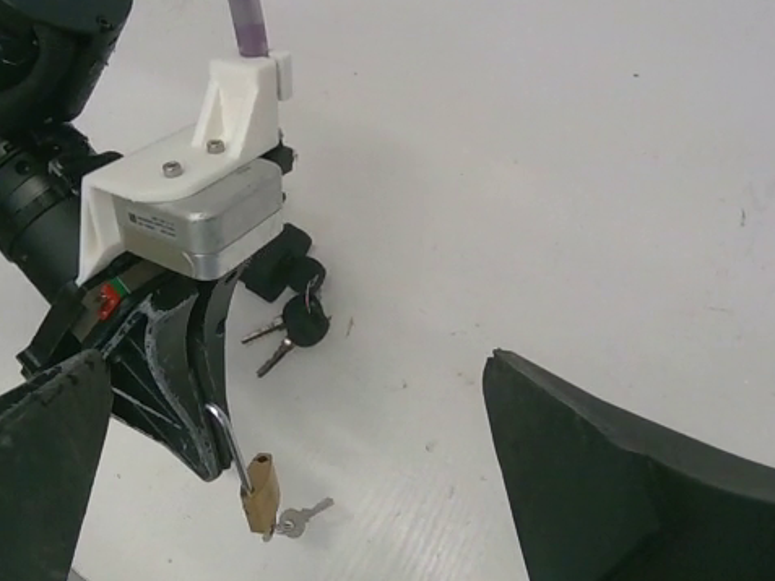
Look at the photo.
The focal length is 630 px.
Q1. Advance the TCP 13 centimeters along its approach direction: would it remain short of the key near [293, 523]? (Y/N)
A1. N

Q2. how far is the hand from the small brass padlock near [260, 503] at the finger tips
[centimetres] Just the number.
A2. 18.0

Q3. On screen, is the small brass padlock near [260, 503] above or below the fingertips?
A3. below

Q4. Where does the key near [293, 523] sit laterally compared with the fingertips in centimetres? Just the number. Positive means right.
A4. -0.6

